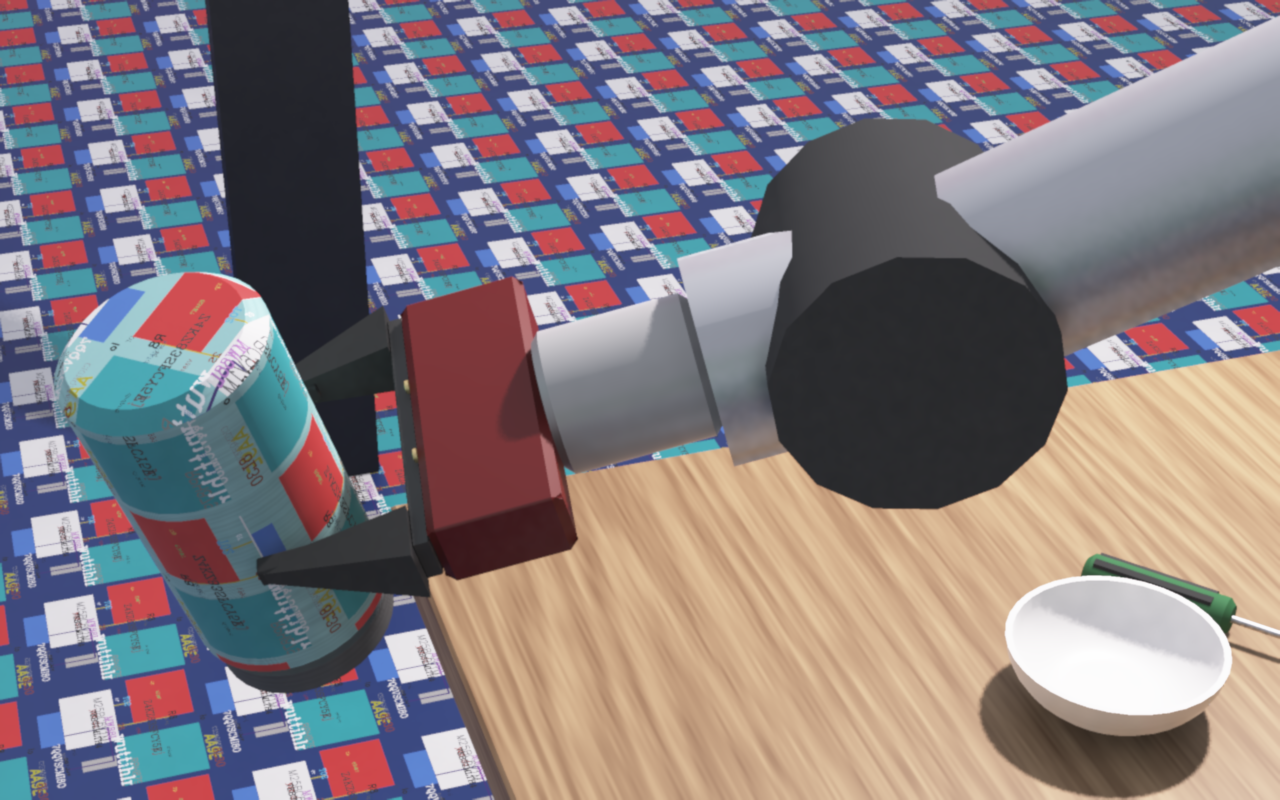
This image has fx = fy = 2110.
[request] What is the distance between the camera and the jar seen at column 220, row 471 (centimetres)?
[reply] Approx. 68.3 centimeters.
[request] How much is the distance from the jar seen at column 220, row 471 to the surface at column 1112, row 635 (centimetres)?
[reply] Approx. 50.1 centimeters.
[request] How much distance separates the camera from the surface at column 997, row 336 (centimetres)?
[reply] Approx. 67.6 centimeters.
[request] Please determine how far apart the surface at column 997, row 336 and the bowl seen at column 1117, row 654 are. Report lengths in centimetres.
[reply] Approx. 38.1 centimeters.
